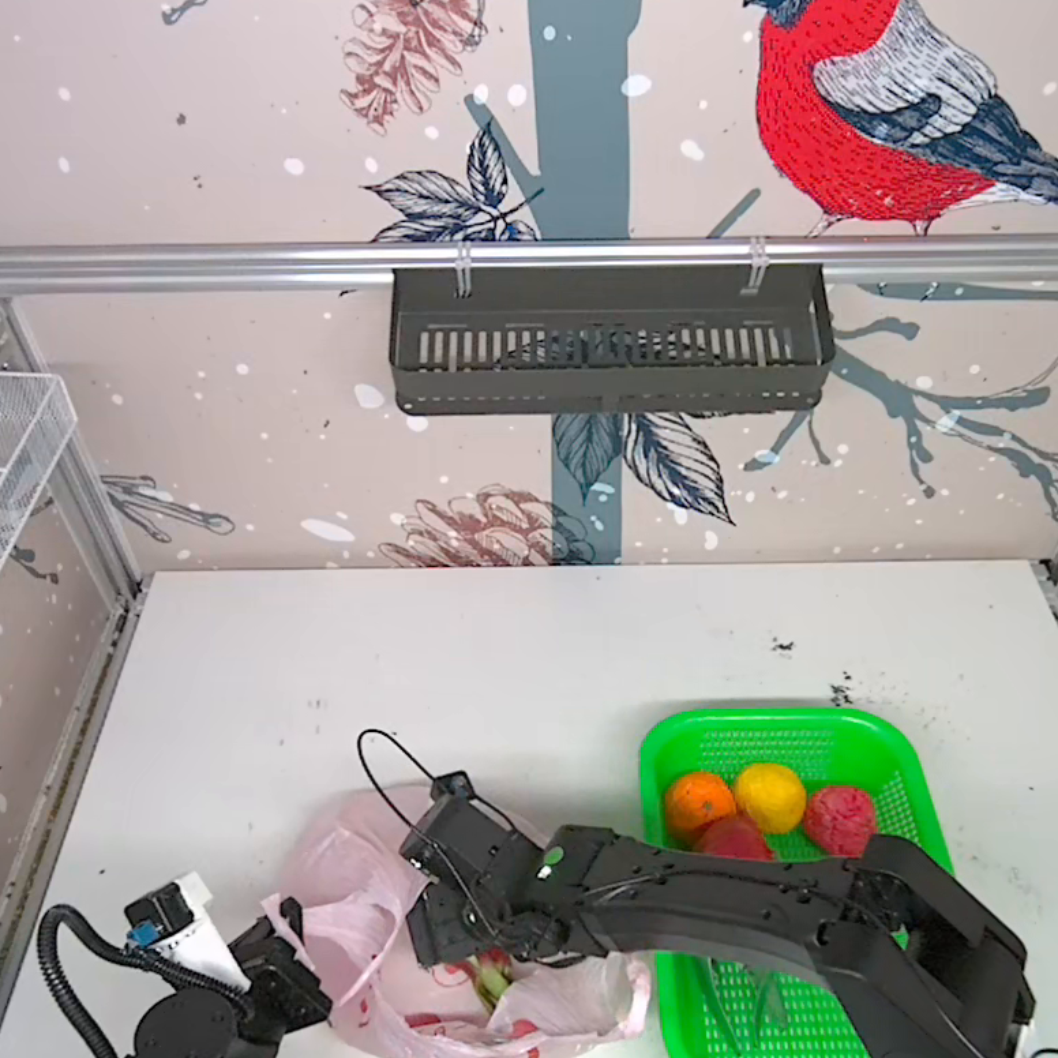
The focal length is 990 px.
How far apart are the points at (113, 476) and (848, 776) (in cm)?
90.2
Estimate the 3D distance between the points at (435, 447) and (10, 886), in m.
0.658
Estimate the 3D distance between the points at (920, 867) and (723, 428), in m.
0.723
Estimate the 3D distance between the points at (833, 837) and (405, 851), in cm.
44.3
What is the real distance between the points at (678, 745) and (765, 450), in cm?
40.7
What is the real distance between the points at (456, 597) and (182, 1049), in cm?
77.3
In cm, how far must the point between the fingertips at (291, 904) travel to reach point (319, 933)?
3.2
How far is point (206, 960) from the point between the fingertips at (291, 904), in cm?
11.0
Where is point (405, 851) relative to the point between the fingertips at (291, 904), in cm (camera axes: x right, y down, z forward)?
10.0, -5.5, -6.5
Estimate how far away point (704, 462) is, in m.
1.189
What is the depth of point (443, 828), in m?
0.701
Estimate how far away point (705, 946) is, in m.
0.605
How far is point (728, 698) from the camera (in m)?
1.133
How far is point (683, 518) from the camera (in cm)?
125.0
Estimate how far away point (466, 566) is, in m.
1.290
